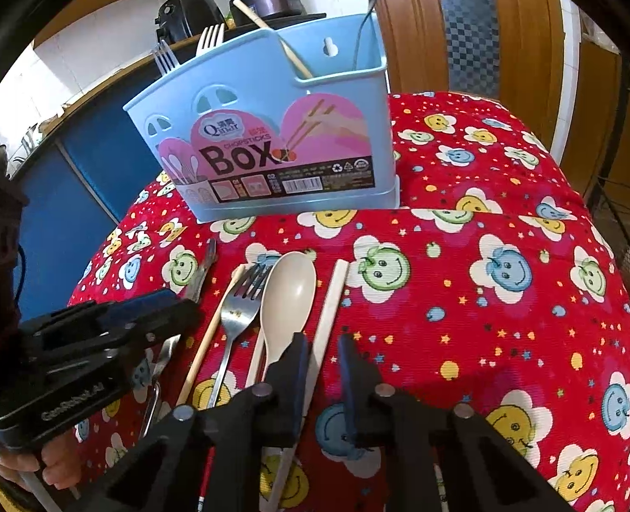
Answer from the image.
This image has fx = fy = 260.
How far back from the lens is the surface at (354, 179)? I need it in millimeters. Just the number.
161
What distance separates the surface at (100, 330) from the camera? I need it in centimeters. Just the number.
11.0
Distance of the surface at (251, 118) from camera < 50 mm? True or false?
false
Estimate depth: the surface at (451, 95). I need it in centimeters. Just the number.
27.6
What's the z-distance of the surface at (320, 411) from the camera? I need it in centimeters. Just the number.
10.4
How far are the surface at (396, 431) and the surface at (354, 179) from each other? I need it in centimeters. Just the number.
14.3
